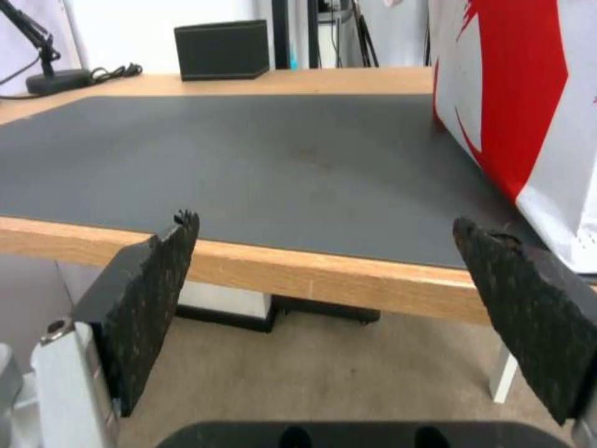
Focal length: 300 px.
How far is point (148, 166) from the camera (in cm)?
37.7
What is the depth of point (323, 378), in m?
1.066
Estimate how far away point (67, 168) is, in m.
0.390
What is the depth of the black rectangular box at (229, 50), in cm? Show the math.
Physical span ≈ 22.7 cm
Endpoints: (177, 55), (268, 48)
Apparent span = √((268 − 177)² + (55 − 48)²) = 91 px
Depth = focal length × physical span / apparent span = 300 × 22.7 / 91 = 74.8 cm
